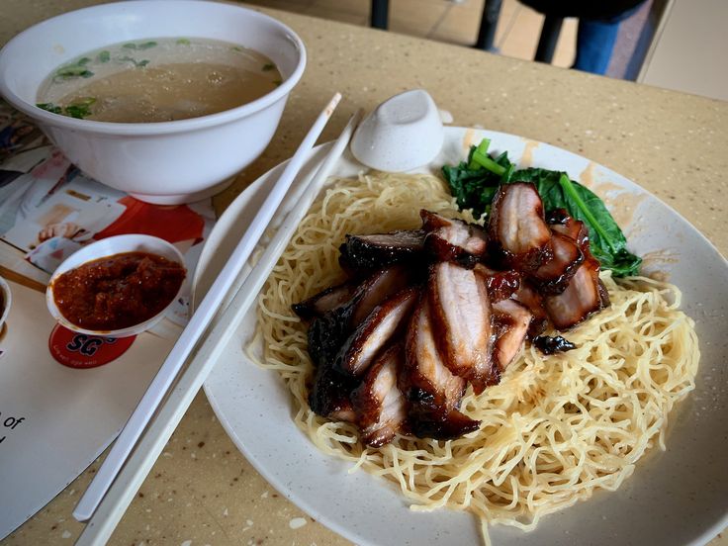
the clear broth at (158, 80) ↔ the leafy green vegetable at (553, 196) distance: 0.203m
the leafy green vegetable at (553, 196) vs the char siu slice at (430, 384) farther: the leafy green vegetable
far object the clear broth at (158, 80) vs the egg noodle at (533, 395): the clear broth
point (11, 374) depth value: 0.307m
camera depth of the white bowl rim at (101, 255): 0.340m
